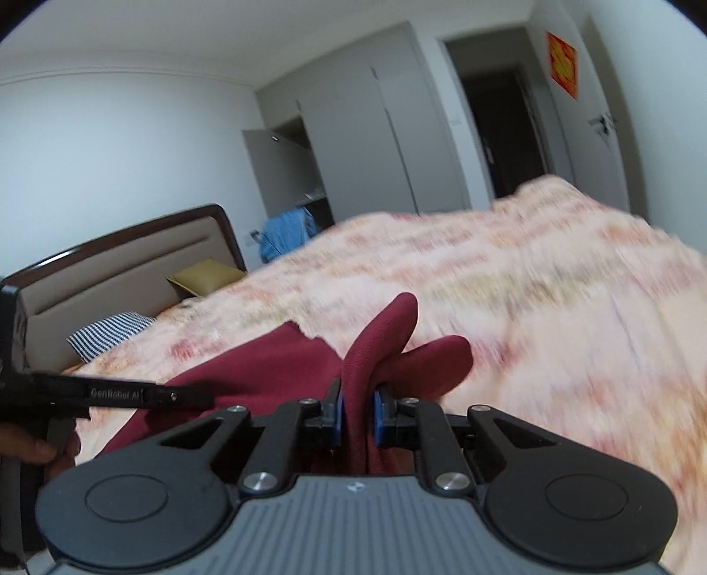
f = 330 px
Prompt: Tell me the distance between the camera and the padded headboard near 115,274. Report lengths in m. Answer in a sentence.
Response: The padded headboard near 115,274 is at a depth of 1.46 meters.

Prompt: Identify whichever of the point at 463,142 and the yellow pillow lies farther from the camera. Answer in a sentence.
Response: Checking the point at 463,142 against the yellow pillow, the farther from the camera turns out to be the point at 463,142.

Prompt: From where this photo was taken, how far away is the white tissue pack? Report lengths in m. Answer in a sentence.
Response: I'd need a view that shows the white tissue pack, and this one doesn't.

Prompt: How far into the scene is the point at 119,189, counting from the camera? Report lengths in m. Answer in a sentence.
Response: The distance from the camera to the point at 119,189 is 1.67 meters.

